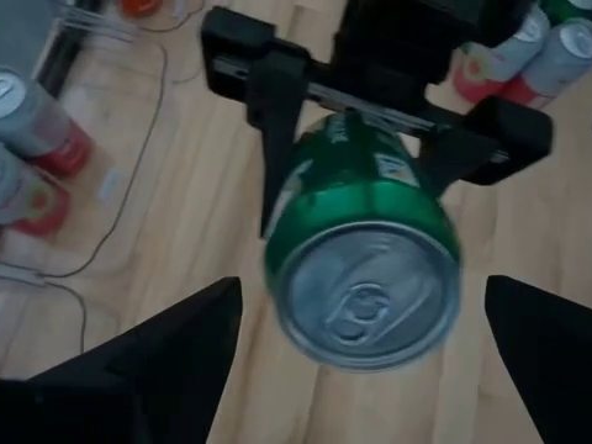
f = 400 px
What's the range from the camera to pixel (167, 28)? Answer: approx. 21 in
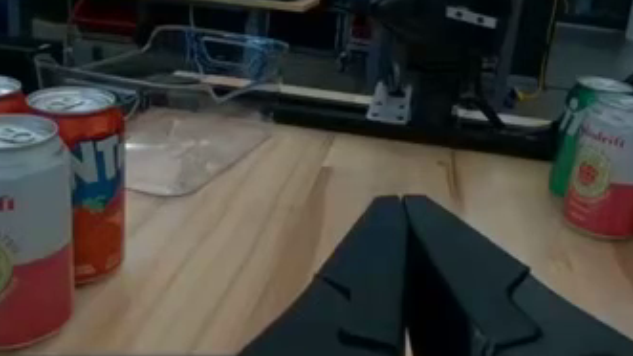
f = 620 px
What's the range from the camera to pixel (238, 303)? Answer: approx. 17 in
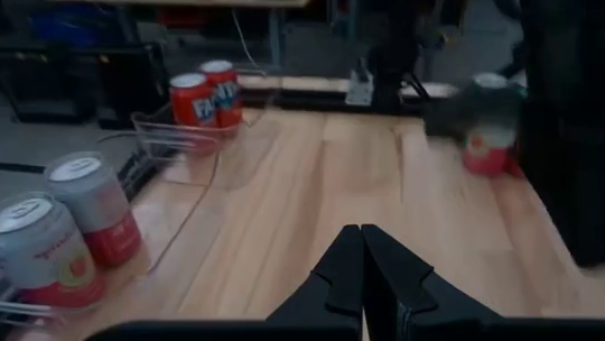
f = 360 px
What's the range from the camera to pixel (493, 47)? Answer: approx. 150 in
